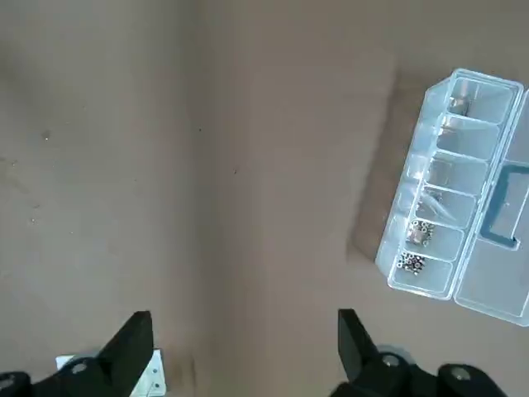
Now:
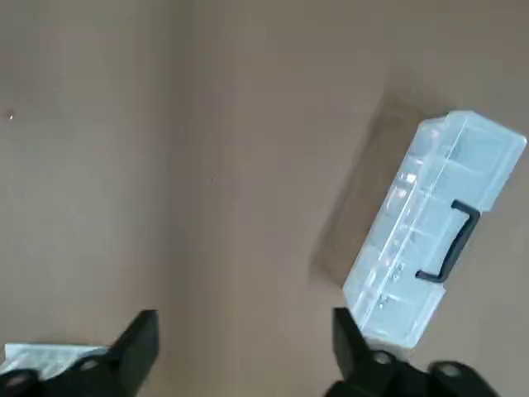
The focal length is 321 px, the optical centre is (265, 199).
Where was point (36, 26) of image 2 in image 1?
[62, 55]
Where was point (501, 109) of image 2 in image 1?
[502, 66]
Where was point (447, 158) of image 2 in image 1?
[458, 114]
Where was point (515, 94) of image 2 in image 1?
[514, 50]
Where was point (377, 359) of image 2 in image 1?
on the gripper
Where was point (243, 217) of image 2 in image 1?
[269, 205]
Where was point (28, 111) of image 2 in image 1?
[60, 132]
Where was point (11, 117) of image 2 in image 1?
[45, 139]
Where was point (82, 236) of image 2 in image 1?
[118, 245]
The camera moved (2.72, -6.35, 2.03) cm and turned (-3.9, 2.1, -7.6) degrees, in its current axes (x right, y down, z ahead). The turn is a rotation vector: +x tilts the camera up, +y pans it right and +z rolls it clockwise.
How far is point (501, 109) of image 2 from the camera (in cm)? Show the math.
In image 1: (502, 66)
Lens distortion: small
Corrected for the turn = (502, 66) rotated by (3.9, -2.1, 7.6) degrees = (507, 76)
Parallax in y = 76 - 109 = -33 px
Pixels from centre = 76 - 199 = -123 px
Depth = (focal length * move down - pixels from centre * move ahead) / parallax = (321 * (-6.35) - (-123) * 2.03) / (-33) = (-2038.35 - (-249.69)) / (-33) = -1788.66 / (-33) = 54.2 cm
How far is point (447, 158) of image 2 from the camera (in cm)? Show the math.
In image 1: (458, 114)
Lens distortion: small
Corrected for the turn = (458, 114) rotated by (3.9, -2.1, 7.6) degrees = (456, 118)
Parallax in y = 118 - 158 = -40 px
Pixels from centre = 118 - 199 = -81 px
Depth = (focal length * move down - pixels from centre * move ahead) / parallax = (321 * (-6.35) - (-81) * 2.03) / (-40) = (-2038.35 - (-164.43)) / (-40) = -1873.92 / (-40) = 46.8 cm
